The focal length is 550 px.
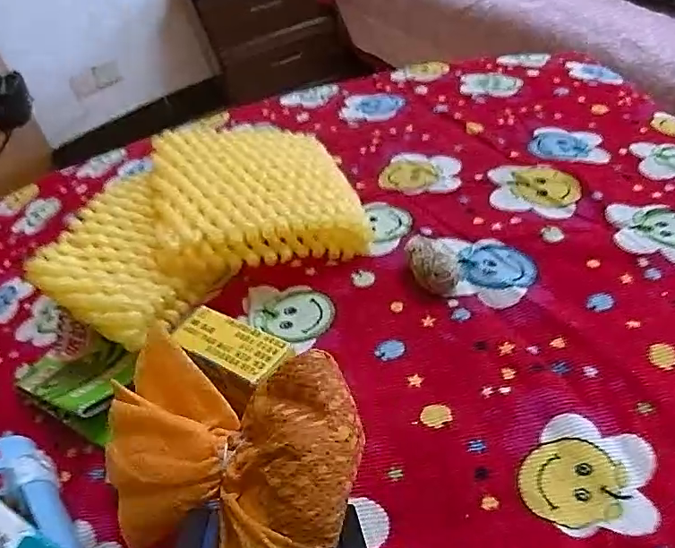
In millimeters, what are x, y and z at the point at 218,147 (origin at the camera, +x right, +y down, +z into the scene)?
(-48, -54, 223)

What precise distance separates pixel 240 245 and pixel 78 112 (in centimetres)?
190.9

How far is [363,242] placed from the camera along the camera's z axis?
0.685 feet

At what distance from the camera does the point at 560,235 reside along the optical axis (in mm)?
195

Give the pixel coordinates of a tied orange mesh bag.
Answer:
[288,475]

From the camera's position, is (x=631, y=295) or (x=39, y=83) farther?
(x=39, y=83)

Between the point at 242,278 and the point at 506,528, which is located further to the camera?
the point at 242,278

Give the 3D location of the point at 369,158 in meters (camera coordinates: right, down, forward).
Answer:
(0.016, -0.057, 0.268)

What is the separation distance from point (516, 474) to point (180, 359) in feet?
0.291

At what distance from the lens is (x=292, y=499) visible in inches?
3.92

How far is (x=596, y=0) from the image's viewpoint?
2.649ft

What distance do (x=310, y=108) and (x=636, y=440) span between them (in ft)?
0.880

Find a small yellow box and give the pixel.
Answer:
(232,348)

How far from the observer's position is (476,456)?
136 millimetres

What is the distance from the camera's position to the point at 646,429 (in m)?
0.129

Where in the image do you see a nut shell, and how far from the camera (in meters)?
(433, 264), 0.183 meters

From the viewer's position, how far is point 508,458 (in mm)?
133

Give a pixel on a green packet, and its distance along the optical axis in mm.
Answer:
[81,381], 178 mm

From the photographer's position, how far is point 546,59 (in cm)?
33.7

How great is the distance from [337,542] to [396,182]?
0.176 meters

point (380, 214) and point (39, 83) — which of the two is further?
point (39, 83)
